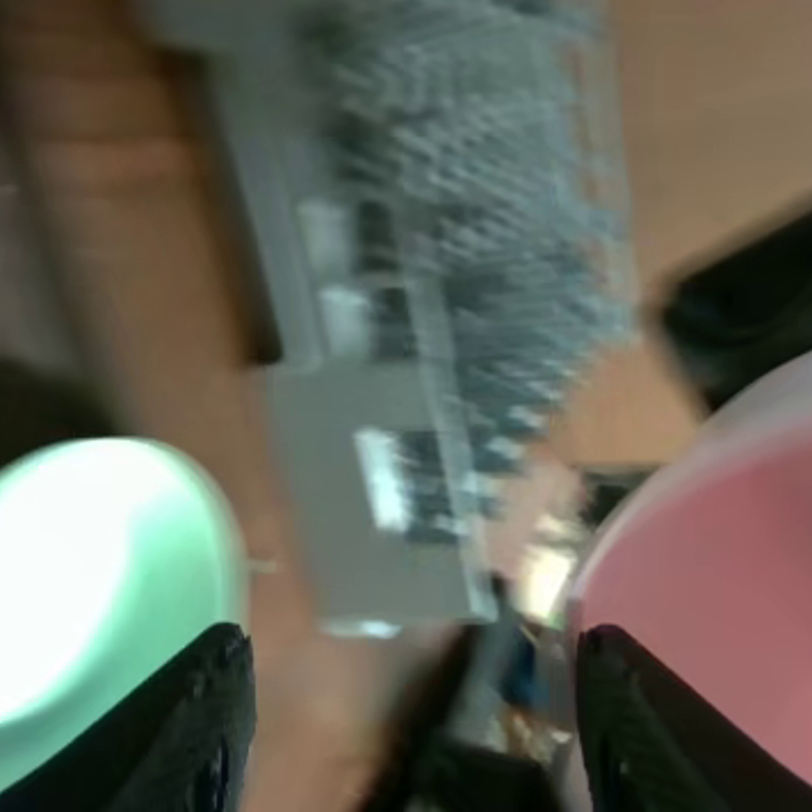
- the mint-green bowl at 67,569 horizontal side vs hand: Left
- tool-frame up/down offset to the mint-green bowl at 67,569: 9.9 cm down
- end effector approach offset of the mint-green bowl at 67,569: 14.2 cm
